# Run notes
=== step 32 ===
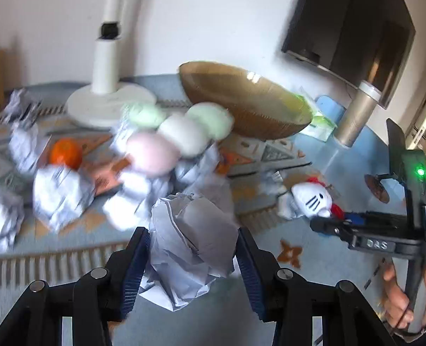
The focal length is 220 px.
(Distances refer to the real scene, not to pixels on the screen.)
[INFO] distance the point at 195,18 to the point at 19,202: 0.454 m
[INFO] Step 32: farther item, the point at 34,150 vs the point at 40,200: The point at 34,150
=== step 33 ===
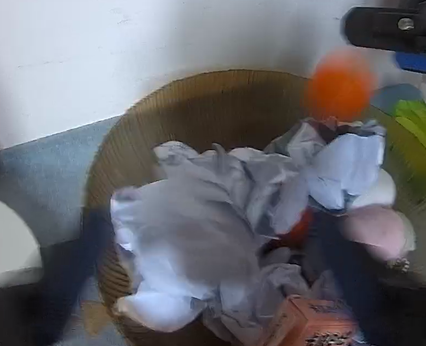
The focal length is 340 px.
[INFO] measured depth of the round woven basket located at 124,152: 0.204 m
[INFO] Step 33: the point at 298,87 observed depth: 0.278 m
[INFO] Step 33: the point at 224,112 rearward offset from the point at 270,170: 0.103 m
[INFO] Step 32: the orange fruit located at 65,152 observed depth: 0.189 m
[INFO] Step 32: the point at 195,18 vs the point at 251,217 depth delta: 0.136 m
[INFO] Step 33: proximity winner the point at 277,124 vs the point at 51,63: The point at 51,63
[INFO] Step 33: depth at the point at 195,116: 0.258 m
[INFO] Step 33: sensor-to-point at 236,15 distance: 0.258 m
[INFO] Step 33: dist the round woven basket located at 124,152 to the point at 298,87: 0.161 m
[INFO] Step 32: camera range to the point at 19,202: 0.147 m
